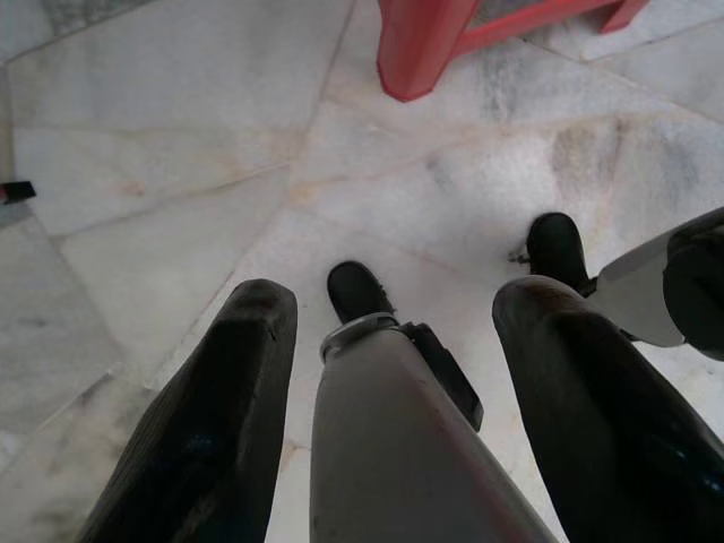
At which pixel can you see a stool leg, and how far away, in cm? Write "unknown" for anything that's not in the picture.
(425, 45), 45.9 cm
